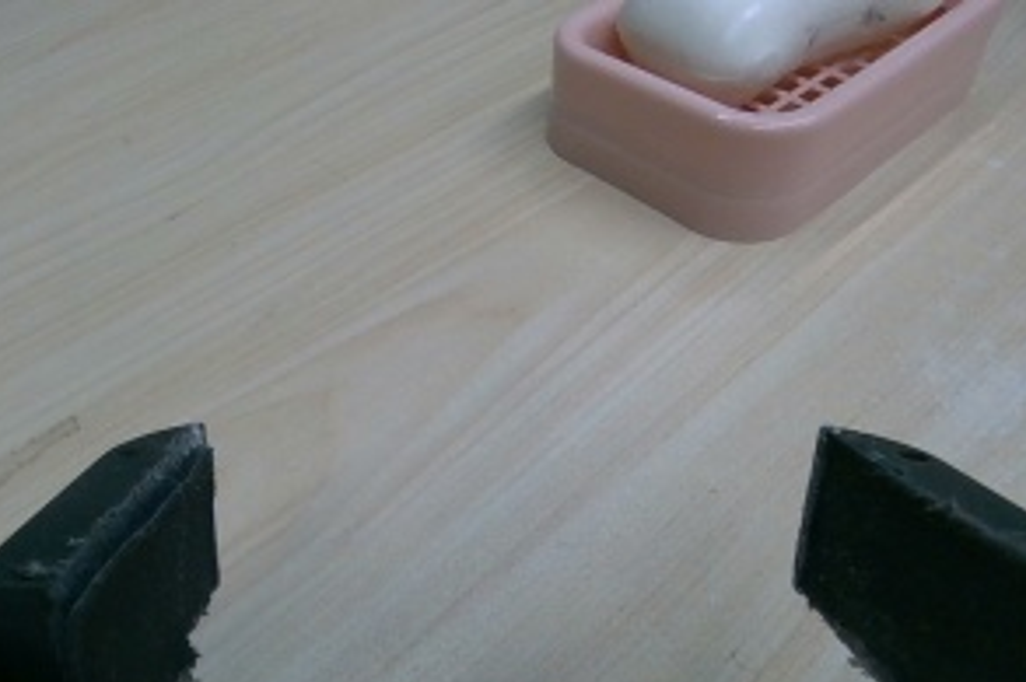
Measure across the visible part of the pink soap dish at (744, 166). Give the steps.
Physical size ≈ 11.5 cm
Edges: (551, 120), (936, 120)
Apparent size = 936 - 551 = 385 px
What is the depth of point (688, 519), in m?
0.160
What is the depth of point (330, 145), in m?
0.250
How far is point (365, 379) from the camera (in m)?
0.190
